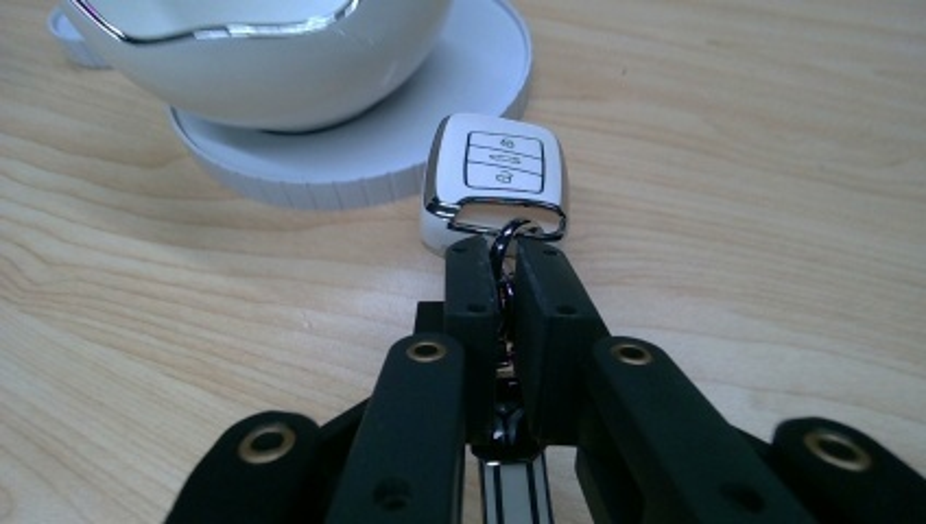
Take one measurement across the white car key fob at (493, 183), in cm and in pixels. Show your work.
True size ≈ 4.3 cm
Edges: (424, 183), (566, 183)
Apparent size = 566 − 424 = 142 px
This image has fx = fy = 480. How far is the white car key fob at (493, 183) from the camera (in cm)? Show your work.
Distance = focal length × true size ÷ apparent size = 480 × 4.3 ÷ 142 = 14.5 cm
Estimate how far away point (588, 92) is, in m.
0.221
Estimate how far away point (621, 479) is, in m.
0.066
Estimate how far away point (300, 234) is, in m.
0.180
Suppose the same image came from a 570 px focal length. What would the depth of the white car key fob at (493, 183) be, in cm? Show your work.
Distance = focal length × true size ÷ apparent size = 570 × 4.3 ÷ 142 = 17.3 cm
